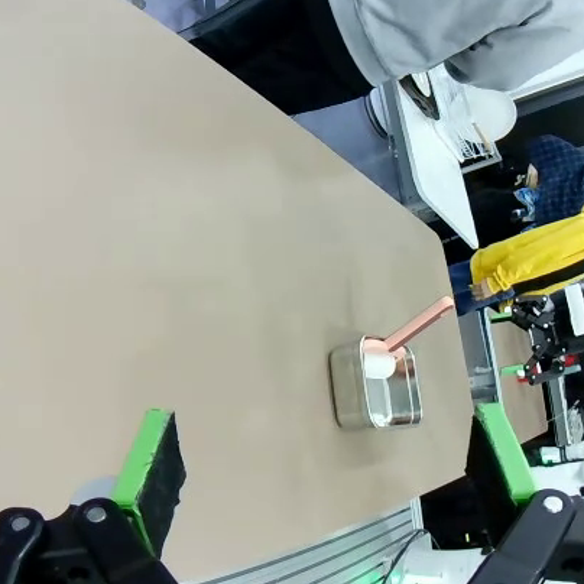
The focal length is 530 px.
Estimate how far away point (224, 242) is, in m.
0.566
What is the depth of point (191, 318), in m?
0.489
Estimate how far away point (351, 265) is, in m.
0.830
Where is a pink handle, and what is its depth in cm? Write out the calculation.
Location: (421, 323)
Edges: (386, 347), (453, 299)
Apparent size = √((453 − 386)² + (347 − 299)²) = 82 px
Actual size ≈ 11.5 cm
Distance = focal length × actual size / apparent size = 530 × 11.5 / 82 = 74.3 cm
